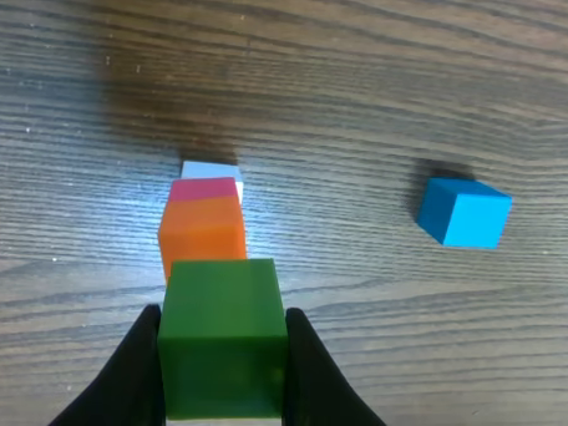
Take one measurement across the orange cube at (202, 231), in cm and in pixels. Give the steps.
Real span ≈ 2.5 cm
Edges: (160, 242), (243, 221)
Span in the image = √((243 - 160)² + (242 - 221)²) = 86 px
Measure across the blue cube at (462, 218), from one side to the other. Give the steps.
Real span ≈ 3.2 cm
Edges: (458, 246), (468, 180)
Span in the image = √((468 - 458)² + (246 - 180)²) = 67 px
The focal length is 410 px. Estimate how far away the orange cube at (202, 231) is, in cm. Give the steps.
Depth = focal length × real span / span in the image = 410 × 2.5 / 86 = 11.9 cm
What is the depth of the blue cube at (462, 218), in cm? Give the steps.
Depth = focal length × real span / span in the image = 410 × 3.2 / 67 = 19.6 cm
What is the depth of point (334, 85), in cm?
18.3
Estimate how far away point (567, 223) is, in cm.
21.6
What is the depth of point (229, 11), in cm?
17.0
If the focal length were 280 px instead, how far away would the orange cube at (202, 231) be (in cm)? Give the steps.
Depth = focal length × real span / span in the image = 280 × 2.5 / 86 = 8.1 cm
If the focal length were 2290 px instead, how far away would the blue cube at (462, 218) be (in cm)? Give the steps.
Depth = focal length × real span / span in the image = 2290 × 3.2 / 67 = 109.4 cm
